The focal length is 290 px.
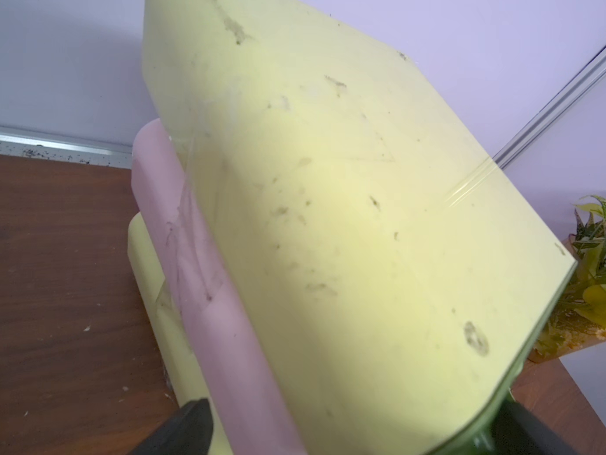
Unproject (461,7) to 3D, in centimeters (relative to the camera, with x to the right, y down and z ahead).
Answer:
(20.4, -26.2, 35.8)

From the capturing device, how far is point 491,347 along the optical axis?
0.264 feet

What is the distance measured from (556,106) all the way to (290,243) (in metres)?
0.731

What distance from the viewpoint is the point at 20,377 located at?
21.9 cm

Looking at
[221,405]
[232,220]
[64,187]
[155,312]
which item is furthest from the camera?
[64,187]

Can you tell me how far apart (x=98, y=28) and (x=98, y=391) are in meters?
0.281

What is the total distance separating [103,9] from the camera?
11.17 inches

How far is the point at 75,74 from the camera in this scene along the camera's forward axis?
0.316 m

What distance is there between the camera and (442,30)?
376 mm

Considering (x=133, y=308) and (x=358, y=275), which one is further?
(x=133, y=308)

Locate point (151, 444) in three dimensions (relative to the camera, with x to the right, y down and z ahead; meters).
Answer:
(-0.036, 0.050, 0.076)

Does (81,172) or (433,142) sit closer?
(433,142)

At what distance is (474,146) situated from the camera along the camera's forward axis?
190 mm

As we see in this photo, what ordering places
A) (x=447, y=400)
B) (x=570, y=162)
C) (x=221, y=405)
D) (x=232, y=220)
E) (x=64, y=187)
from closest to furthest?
(x=447, y=400)
(x=232, y=220)
(x=221, y=405)
(x=64, y=187)
(x=570, y=162)

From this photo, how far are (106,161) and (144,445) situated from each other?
14.19 inches

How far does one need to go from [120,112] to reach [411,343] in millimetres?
387

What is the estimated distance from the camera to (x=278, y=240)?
9.2cm

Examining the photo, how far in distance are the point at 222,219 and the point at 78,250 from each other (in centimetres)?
23.5

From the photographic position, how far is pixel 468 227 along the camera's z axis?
115 millimetres

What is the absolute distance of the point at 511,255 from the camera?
0.120 metres

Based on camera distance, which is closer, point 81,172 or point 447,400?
point 447,400

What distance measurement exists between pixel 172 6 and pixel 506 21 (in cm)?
46.4

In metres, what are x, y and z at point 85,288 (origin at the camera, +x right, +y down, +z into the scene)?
(-0.173, 0.047, 0.266)
